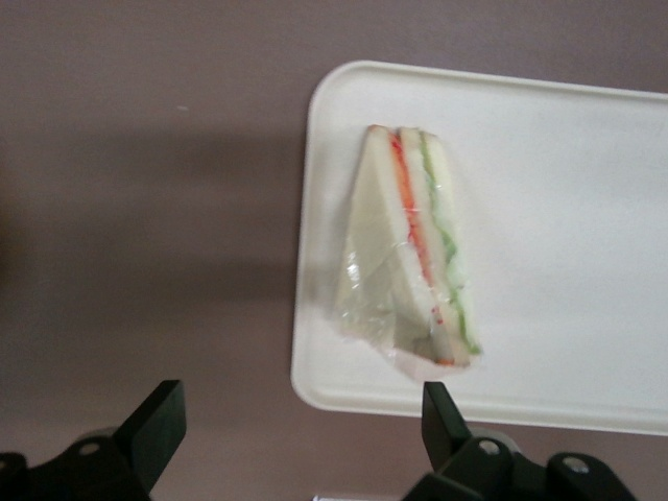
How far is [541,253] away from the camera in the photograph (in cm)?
29.9

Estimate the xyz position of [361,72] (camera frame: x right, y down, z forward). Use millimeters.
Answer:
(16, -116, 255)

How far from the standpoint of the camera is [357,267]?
0.967 ft

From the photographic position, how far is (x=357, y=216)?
0.933 ft

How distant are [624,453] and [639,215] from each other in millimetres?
229

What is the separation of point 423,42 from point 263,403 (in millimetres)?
304

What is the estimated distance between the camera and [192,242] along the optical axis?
298 mm

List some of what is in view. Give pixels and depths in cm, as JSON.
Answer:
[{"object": "sandwich", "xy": [416, 244], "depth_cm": 28.5}, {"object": "cream tray", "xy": [564, 208], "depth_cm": 28.6}]

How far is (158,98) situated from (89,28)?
2.12 inches

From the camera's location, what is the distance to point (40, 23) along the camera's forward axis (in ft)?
0.811

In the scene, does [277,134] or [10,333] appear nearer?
[277,134]

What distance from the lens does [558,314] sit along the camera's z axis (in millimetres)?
317

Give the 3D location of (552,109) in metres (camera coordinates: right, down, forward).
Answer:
(0.141, -0.096, 0.262)

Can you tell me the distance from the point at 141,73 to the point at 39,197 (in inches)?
4.69

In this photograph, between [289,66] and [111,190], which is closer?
[289,66]

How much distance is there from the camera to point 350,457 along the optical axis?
37.6cm

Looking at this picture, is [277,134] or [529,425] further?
[529,425]

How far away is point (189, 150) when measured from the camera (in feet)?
0.899
